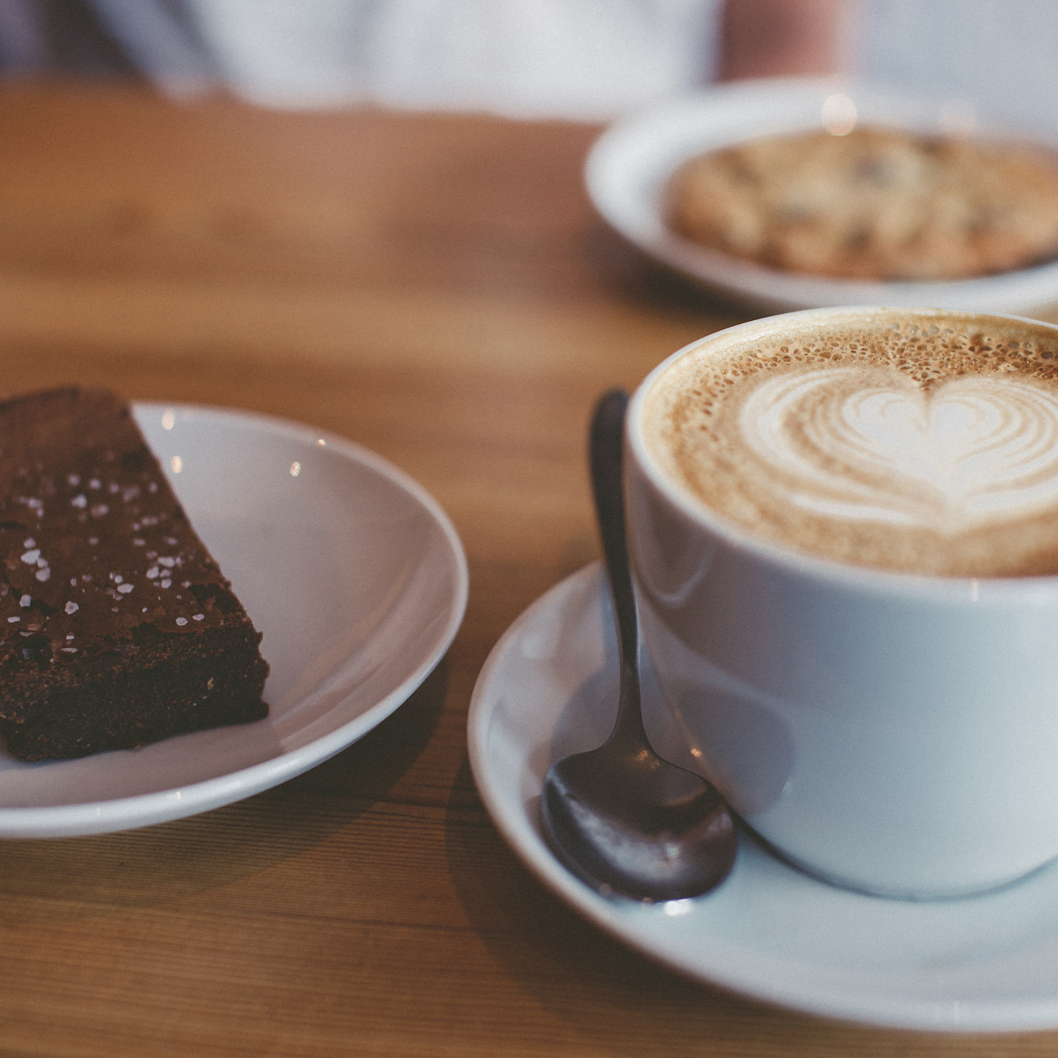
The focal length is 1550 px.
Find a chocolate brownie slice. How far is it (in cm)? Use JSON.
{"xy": [77, 581], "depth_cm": 28.7}
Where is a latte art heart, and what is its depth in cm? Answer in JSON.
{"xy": [918, 446], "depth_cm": 25.2}
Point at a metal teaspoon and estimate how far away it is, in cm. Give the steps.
Position in the image: (624, 776)
Opposite edges: (600, 400), (647, 900)
Span in the image = √((647 − 600)² + (900 − 400)²) = 502 px
Physical span ≈ 7.9 cm
Distance from the camera = focal length × physical span ÷ span in the image = 1550 × 7.9 ÷ 502 = 24.4 cm
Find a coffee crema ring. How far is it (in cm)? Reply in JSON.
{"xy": [944, 445], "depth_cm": 25.2}
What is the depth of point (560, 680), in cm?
27.5
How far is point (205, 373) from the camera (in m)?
0.428
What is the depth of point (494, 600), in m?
0.327
